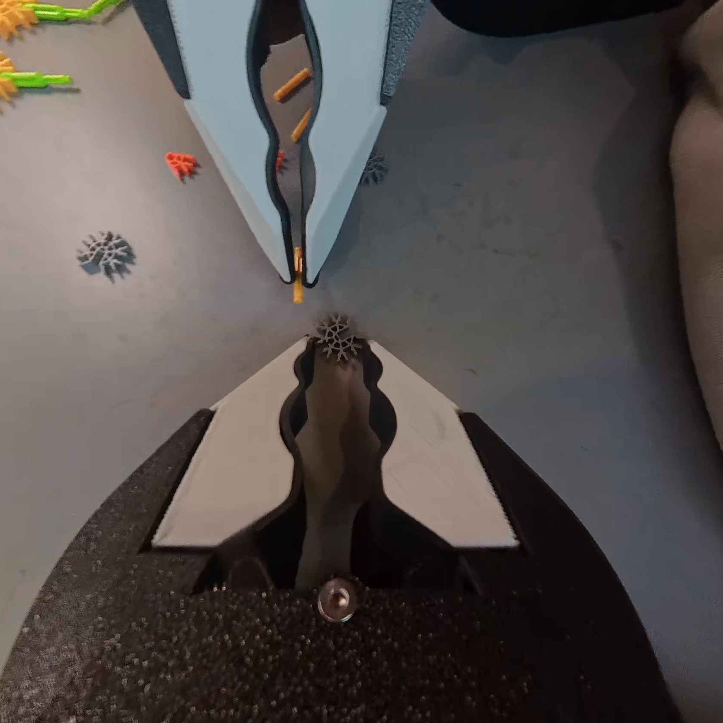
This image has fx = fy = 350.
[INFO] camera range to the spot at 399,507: 7 centimeters
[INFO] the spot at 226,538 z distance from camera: 6 centimeters
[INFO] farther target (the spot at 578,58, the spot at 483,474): the spot at 578,58
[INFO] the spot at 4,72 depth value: 18 centimeters
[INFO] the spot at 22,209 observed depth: 16 centimeters
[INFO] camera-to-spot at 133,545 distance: 6 centimeters
